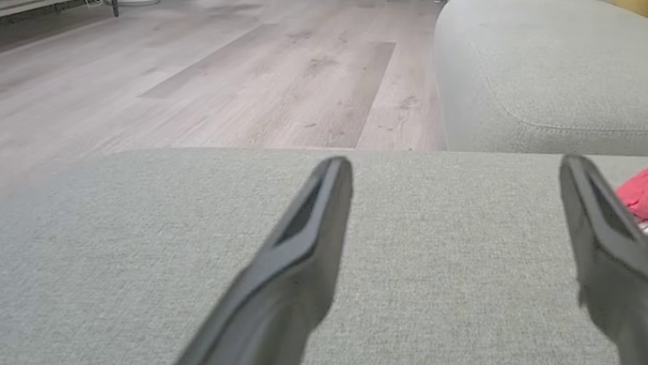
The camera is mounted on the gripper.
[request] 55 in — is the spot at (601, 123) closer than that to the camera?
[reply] Yep.
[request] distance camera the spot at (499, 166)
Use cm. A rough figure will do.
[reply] About 43 cm.
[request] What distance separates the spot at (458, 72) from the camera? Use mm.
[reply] About 975 mm.
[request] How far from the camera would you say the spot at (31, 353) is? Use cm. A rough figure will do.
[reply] About 29 cm.
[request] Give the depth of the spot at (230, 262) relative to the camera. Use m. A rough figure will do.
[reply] About 0.33 m.
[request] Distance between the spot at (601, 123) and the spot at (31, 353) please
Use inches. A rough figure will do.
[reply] About 23 in.
